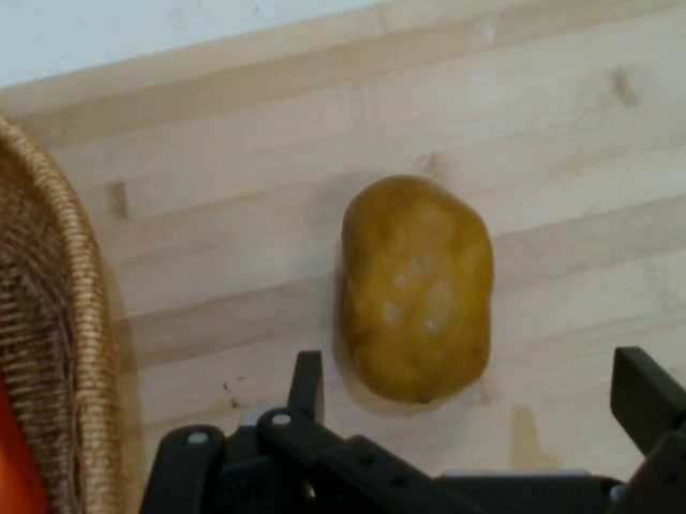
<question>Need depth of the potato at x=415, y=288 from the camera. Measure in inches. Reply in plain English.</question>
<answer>The camera sees the potato at x=415, y=288 at a depth of 9.2 in.</answer>
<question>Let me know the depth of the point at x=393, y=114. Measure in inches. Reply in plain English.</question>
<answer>From where the picture was taken, the point at x=393, y=114 is about 12.5 in away.</answer>
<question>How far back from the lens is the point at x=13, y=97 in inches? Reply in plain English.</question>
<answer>From where the picture was taken, the point at x=13, y=97 is about 13.3 in away.</answer>
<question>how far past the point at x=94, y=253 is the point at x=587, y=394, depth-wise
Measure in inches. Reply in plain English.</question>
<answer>The point at x=587, y=394 is more remote from the camera than the point at x=94, y=253 by 1.6 in.</answer>
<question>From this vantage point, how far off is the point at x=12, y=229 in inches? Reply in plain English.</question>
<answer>In this image, the depth of the point at x=12, y=229 is roughly 11.6 in.</answer>
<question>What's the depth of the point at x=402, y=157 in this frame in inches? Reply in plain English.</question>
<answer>The depth of the point at x=402, y=157 is 12.2 in.</answer>
